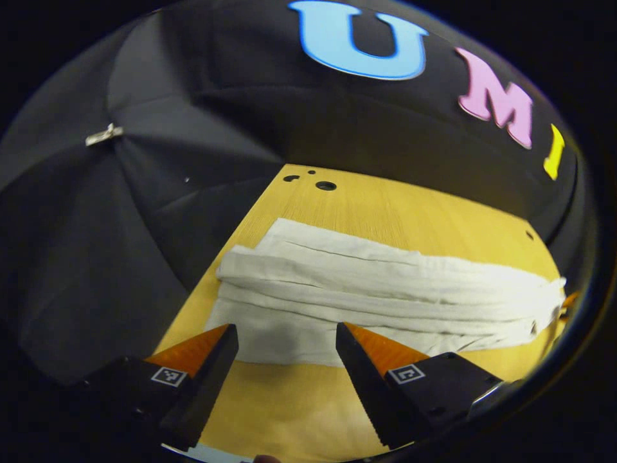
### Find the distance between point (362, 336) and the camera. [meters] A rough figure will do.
It's roughly 0.11 meters from the lens.

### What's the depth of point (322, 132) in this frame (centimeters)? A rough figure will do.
48 centimeters or so.

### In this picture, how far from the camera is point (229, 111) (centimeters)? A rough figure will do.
Point (229, 111) sits about 43 centimeters away.

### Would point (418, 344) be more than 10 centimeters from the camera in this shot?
Yes.

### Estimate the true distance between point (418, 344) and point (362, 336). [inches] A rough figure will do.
Close to 5 inches.

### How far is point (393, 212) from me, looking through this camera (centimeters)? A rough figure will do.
Depth: 41 centimeters.

